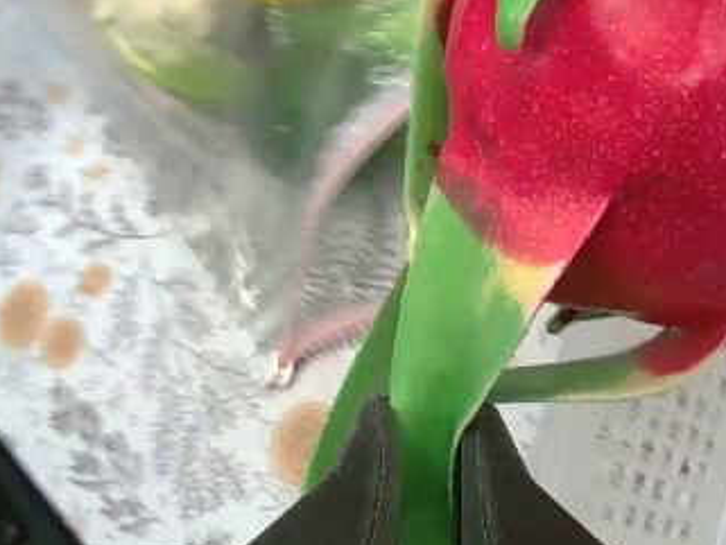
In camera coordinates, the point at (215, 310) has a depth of 45.5cm.
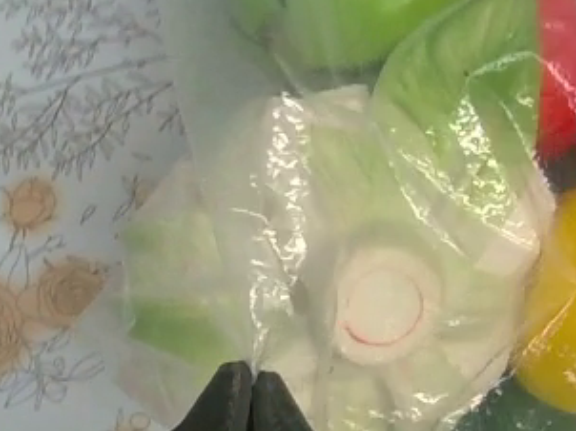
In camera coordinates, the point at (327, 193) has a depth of 16.4cm.
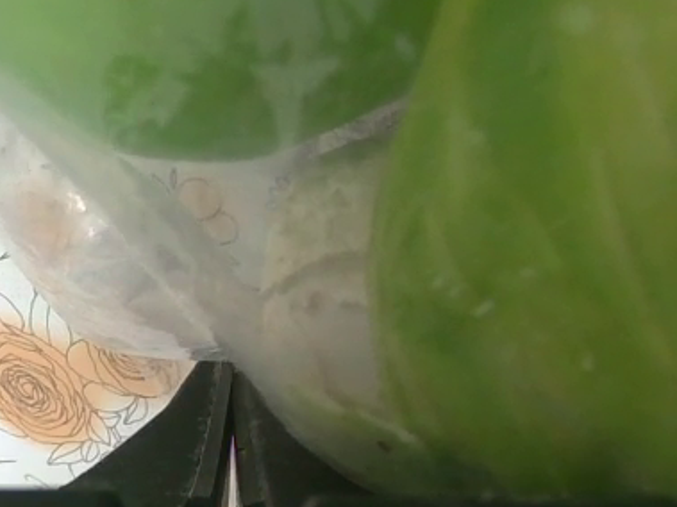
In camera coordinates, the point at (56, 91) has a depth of 15.1cm.
